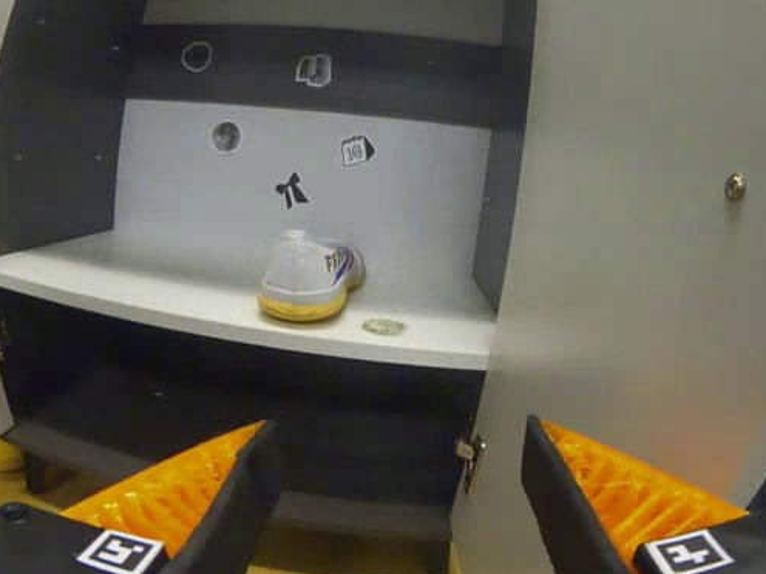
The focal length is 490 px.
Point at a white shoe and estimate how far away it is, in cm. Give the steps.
Pixel: (317, 269)
Edge pixels: (268, 267), (346, 292)
Apparent span = √((346 − 268)² + (292 − 267)²) = 82 px
True span ≈ 6.3 cm
Depth = focal length × true span ÷ apparent span = 490 × 6.3 ÷ 82 = 37.6 cm
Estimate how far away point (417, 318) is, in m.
0.402
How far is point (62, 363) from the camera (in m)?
0.444
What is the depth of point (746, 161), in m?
0.107
